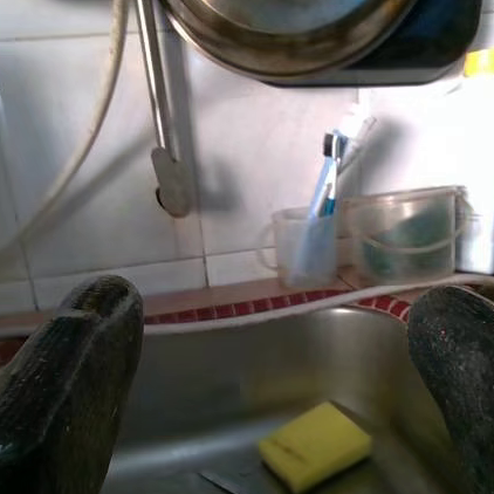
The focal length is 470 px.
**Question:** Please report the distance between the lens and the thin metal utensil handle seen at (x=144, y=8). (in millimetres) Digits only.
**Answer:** 426

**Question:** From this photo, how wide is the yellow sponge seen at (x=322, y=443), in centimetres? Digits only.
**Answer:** 6.5

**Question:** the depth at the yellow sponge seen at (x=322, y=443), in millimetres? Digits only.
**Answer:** 458

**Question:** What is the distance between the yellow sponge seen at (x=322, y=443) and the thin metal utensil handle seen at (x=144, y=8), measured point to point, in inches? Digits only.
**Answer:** 17.4

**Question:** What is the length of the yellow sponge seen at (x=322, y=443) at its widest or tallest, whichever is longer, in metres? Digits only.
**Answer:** 0.095

